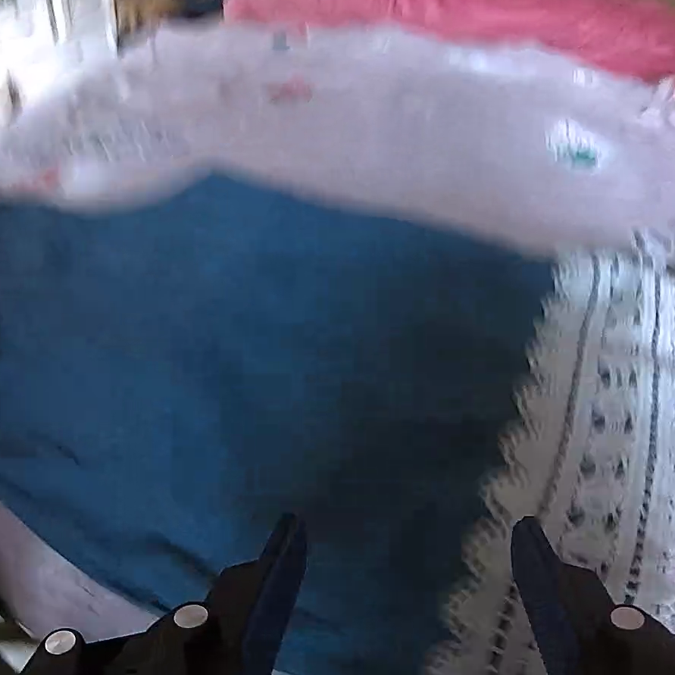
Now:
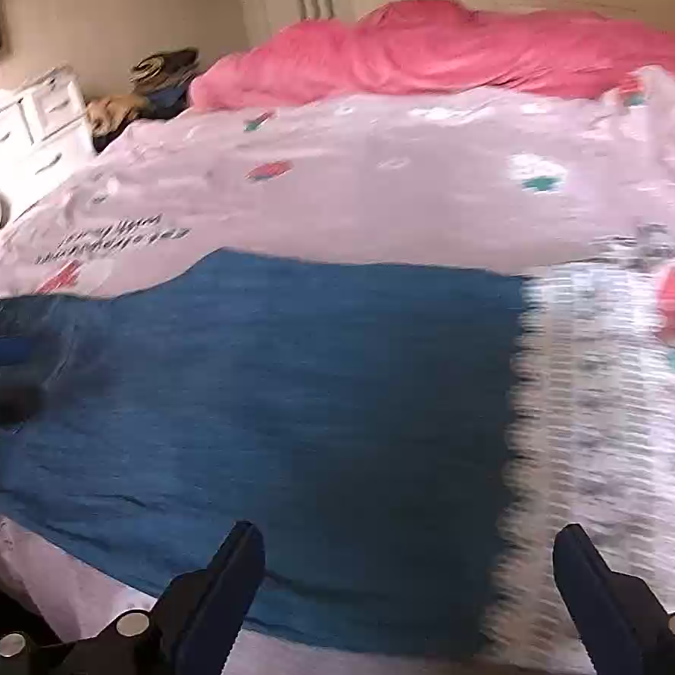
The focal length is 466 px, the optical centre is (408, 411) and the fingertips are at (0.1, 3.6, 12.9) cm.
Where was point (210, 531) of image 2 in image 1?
[142, 499]
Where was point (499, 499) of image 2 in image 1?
[473, 514]
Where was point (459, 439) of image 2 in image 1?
[442, 429]
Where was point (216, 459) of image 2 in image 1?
[163, 418]
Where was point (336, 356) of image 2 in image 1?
[321, 313]
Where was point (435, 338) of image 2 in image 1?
[434, 311]
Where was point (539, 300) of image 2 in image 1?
[560, 289]
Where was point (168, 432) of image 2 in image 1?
[122, 378]
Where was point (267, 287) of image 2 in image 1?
[259, 224]
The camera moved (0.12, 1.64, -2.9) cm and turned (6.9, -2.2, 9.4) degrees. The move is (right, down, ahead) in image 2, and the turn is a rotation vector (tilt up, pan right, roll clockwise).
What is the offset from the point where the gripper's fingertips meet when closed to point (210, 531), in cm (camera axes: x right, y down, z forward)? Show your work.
Match in image 1: (142, 499)
Lens distortion: too large to triangulate
Depth ~ 17.4 cm
Right of the camera ~ -8.1 cm
Down from the camera ~ 4.9 cm
Offset = (right, down, depth) - fingertips = (-8.1, 4.9, 17.4) - (0.1, 3.6, 12.9) = (-8.2, 1.3, 4.5) cm
Would the fingertips close on that exact spot? no
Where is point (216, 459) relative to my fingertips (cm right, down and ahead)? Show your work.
Match in image 1: (163, 418)
Lens distortion: significant, but it mostly cancels in the depth
With the camera's turn undone = (163, 418) rotated by (-6.9, 2.2, -9.4) degrees = (191, 512)
Shift in y = 512 - 459 = 53 px
Pixels from centre = 512 - 411 = 101 px
Depth = (focal length * move down - pixels from centre * move ahead) / shift = (466 * 1.64 - 101 * (-2.9)) / 53 = (764.24 - (-292.9)) / 53 = 1057.14 / 53 = 19.9 cm
Right of the camera ~ -8.8 cm
Down from the camera ~ 2.2 cm
Offset = (right, down, depth) - fingertips = (-8.8, 2.2, 19.9) - (0.1, 3.6, 12.9) = (-8.9, -1.4, 7.0) cm
Would the fingertips close on that exact spot? no
